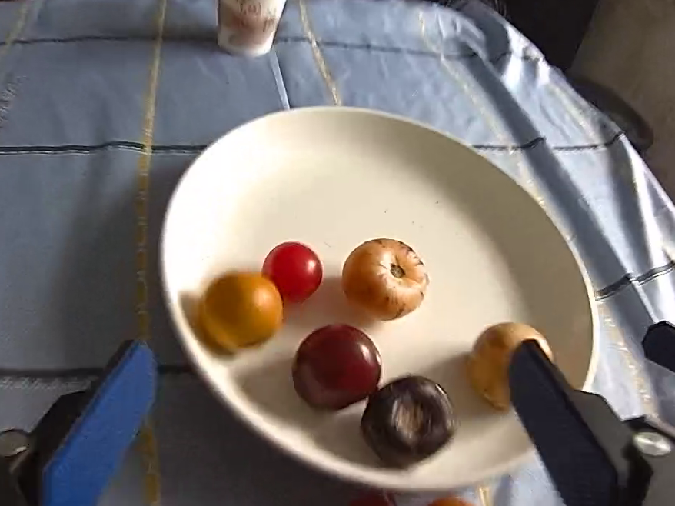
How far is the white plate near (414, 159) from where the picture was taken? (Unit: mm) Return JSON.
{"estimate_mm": 339}
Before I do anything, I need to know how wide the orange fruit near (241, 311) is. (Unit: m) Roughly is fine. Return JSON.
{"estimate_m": 0.04}
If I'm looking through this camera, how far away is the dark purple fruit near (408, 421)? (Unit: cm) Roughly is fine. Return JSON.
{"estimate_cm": 19}
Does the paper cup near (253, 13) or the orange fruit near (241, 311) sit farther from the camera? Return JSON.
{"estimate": "paper cup"}
